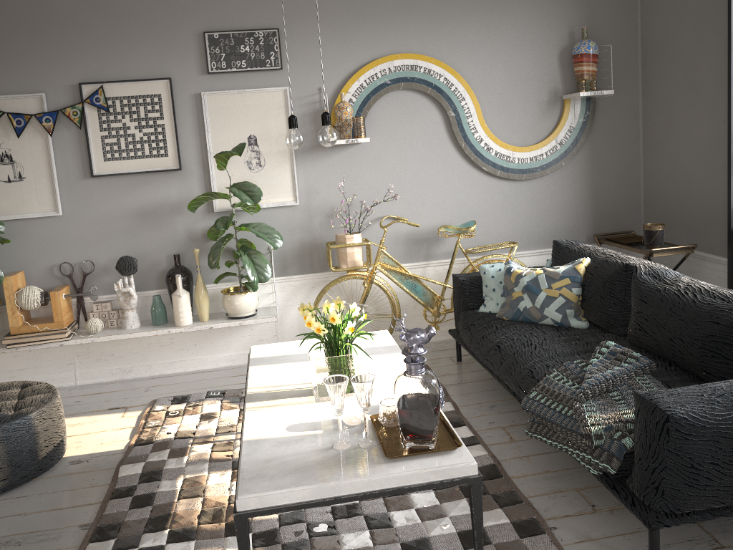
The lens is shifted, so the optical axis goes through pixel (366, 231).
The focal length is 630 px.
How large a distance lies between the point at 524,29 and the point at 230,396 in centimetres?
319

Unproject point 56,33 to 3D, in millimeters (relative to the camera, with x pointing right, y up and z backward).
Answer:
(-1982, 1267, -4046)

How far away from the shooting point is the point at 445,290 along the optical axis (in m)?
4.44

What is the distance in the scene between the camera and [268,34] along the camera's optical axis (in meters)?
4.22

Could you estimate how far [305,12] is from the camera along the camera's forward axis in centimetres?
426

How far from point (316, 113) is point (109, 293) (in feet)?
6.11

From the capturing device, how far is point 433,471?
1.87 meters

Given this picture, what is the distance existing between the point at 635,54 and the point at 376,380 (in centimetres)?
342

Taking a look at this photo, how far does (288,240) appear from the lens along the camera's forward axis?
4.44 metres

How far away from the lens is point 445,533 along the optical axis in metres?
2.35

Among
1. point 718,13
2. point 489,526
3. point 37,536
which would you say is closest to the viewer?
point 489,526

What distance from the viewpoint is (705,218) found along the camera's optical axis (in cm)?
413

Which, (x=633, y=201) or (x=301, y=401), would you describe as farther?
(x=633, y=201)

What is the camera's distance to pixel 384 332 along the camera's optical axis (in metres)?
3.24

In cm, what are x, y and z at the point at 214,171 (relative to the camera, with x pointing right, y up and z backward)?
(-103, 41, -428)

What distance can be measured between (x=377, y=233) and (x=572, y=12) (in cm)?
211

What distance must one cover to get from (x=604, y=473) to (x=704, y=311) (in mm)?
781

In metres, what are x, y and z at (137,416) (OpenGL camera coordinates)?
(-1.34, -1.08, -3.70)

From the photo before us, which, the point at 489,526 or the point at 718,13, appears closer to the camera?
the point at 489,526

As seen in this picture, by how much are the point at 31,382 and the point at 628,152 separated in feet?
13.9

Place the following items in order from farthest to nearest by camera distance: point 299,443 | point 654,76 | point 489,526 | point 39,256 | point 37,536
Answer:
point 654,76 > point 39,256 > point 37,536 > point 489,526 > point 299,443

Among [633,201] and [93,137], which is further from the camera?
[633,201]

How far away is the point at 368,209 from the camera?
14.0 ft
